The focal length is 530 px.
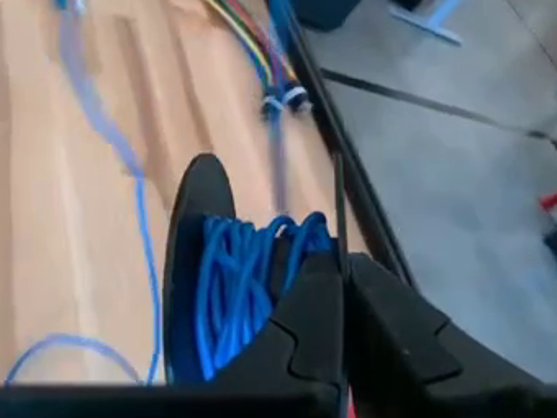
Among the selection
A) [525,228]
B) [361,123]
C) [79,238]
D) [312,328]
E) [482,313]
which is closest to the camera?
[312,328]

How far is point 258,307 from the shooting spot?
124 mm

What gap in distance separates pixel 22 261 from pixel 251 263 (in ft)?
0.780

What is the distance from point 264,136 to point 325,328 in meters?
0.446

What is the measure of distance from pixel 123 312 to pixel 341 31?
2.508 metres

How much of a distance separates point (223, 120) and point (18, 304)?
0.249m

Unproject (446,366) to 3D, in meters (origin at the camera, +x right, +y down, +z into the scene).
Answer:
(0.019, 0.018, 0.061)

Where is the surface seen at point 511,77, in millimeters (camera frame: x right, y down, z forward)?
(1690, -949, 3710)

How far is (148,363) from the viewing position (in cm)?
32.1

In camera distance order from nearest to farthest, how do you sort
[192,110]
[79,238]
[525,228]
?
[79,238], [192,110], [525,228]

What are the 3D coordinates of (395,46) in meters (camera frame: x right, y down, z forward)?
(0.655, -0.906, 2.880)

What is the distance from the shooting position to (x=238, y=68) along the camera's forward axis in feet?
1.790

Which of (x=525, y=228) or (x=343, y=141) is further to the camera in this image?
(x=525, y=228)

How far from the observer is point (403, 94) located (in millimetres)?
2613

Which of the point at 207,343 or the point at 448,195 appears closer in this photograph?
the point at 207,343

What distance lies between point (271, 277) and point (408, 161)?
2.234 meters

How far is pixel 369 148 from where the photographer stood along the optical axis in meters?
2.158

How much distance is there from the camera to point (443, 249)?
2.057 meters

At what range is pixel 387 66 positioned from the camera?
269.5cm

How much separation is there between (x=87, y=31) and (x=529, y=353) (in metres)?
2.040

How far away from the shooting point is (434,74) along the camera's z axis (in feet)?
9.724

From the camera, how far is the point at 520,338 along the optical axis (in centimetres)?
201.2

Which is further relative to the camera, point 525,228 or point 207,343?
point 525,228
